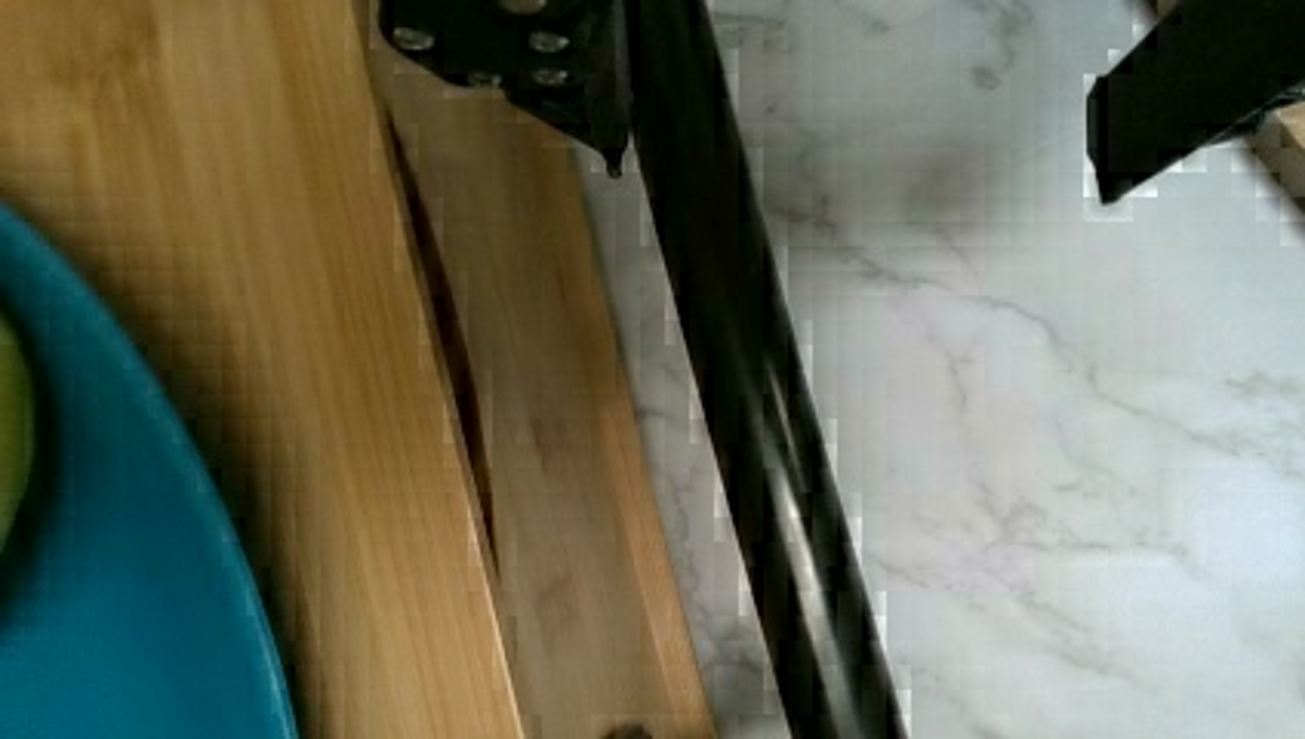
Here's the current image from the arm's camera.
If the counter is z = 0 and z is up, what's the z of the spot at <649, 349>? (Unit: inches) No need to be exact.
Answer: about 0 inches
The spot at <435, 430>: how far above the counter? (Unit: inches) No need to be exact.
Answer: about 5 inches
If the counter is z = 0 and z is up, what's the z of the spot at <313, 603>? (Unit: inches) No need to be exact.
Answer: about 5 inches
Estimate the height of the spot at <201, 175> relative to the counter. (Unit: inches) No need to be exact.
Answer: about 5 inches
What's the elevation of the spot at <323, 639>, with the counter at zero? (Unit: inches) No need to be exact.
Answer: about 5 inches
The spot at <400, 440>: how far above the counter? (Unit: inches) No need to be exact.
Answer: about 5 inches
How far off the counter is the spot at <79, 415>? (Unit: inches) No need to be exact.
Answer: about 6 inches
